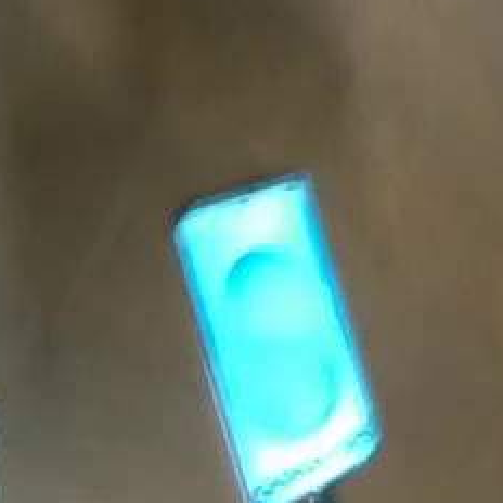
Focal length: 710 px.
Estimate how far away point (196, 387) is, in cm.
32.1
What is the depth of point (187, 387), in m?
0.32
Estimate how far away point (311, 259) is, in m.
0.35
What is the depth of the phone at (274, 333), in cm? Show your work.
Physical span ~ 14.9 cm
Edges: (234, 191), (318, 490)
Span in the image = sqrt((318 - 234)**2 + (490 - 191)**2) = 311 px
Distance = focal length * physical span / span in the image = 710 * 14.9 / 311 = 34.0 cm
